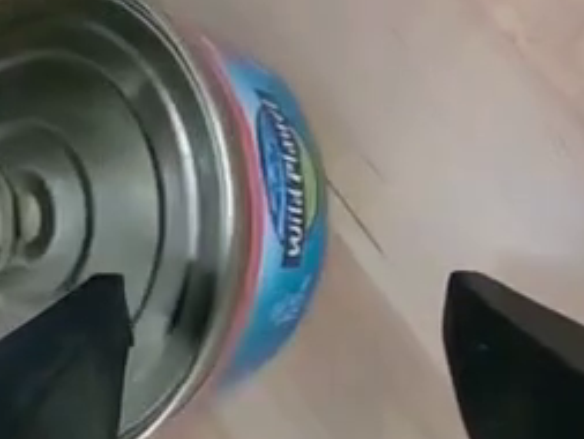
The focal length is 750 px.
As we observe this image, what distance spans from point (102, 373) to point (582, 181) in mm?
82

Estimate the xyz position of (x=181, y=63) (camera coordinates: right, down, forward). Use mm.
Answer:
(-16, -23, 108)

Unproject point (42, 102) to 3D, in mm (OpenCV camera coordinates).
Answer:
(-40, -19, 118)

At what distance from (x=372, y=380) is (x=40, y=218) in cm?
6.7

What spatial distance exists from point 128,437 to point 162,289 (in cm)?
2.3

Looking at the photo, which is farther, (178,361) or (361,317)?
(361,317)

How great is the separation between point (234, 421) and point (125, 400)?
0.157 ft

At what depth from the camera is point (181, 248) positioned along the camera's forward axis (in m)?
0.108

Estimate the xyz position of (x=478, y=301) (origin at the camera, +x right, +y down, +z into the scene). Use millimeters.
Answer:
(23, 10, 97)

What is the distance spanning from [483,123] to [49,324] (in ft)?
0.269

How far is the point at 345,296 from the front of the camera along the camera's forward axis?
0.144m

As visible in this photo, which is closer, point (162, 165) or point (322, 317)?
point (162, 165)

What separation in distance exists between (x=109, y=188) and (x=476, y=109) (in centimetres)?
6.4

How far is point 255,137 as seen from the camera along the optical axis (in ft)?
0.381

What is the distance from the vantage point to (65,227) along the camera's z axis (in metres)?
0.116

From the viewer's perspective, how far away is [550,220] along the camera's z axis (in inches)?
5.02

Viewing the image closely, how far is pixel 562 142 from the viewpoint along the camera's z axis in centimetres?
12.6

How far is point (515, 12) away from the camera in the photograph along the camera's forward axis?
129 mm

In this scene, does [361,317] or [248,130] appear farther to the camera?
[361,317]

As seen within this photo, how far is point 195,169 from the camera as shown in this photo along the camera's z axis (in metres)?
0.107

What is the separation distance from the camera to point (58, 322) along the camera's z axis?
0.279 ft
